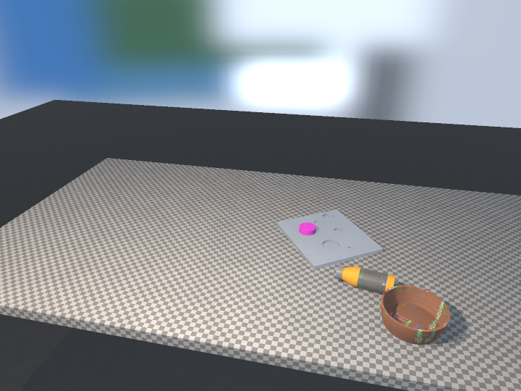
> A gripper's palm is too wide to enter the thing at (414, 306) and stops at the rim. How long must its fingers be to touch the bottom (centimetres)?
4 centimeters.
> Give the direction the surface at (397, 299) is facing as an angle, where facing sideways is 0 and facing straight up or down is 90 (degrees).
15°.
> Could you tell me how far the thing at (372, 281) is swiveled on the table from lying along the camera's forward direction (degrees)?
66°.
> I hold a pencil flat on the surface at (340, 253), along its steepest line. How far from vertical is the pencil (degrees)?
89°.
